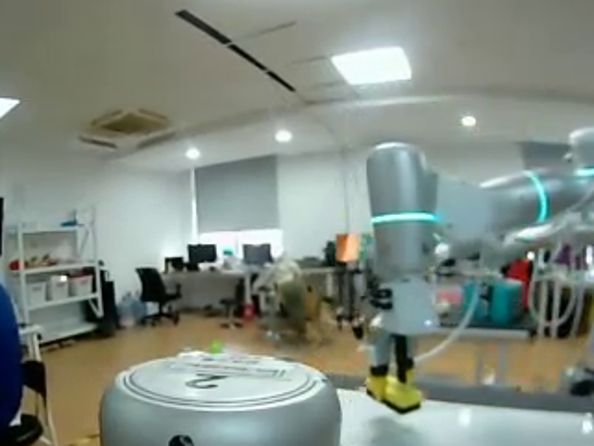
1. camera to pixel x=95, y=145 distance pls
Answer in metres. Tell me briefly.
It's about 4.58 m away.
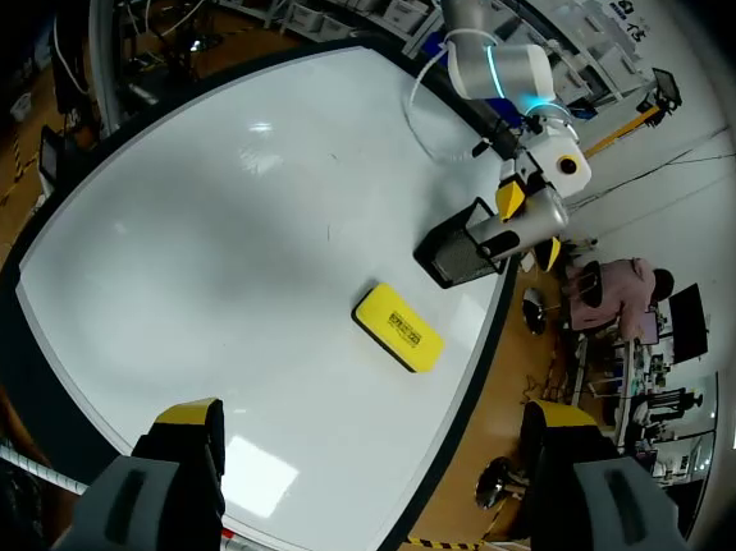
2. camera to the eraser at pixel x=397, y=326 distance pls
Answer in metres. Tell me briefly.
It's about 0.29 m away.
